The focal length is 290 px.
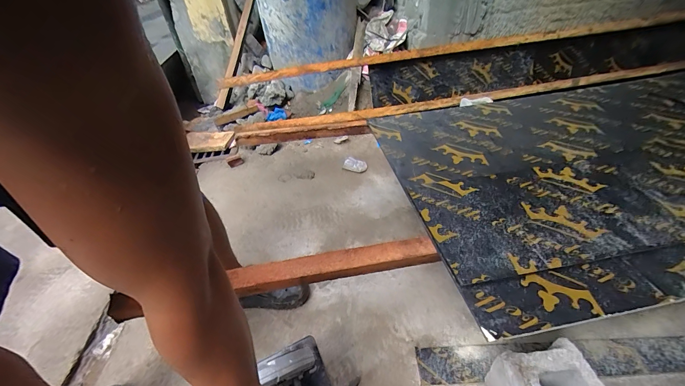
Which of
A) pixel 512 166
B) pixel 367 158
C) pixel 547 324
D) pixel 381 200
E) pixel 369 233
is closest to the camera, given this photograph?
pixel 547 324

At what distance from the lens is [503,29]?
146.1cm

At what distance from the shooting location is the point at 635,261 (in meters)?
0.584

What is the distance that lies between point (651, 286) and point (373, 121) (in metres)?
0.828

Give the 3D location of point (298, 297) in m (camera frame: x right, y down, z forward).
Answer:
(-0.123, 0.288, 0.812)

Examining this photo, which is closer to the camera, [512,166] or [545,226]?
[545,226]

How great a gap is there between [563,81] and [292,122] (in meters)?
1.431

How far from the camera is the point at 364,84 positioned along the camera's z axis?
1.640 metres

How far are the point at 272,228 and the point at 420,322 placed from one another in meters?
0.585

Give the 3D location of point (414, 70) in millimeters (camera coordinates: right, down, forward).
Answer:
(373, -634, 1522)

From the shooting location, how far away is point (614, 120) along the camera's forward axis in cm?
99.3

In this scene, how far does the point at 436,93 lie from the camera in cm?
159.0

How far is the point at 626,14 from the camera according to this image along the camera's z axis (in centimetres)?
156.2

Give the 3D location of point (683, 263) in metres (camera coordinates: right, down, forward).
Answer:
(0.677, 0.140, 0.580)

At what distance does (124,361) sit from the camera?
29.64 inches

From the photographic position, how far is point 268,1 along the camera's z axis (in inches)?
61.64

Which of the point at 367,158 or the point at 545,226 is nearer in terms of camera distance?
the point at 545,226

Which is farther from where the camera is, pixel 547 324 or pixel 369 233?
pixel 369 233

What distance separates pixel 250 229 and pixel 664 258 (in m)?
1.127

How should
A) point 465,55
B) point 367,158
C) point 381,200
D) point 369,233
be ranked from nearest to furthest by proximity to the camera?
1. point 369,233
2. point 381,200
3. point 367,158
4. point 465,55

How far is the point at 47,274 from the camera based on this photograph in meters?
0.974

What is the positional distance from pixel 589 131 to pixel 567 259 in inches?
23.27

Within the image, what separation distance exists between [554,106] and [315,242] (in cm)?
99.6
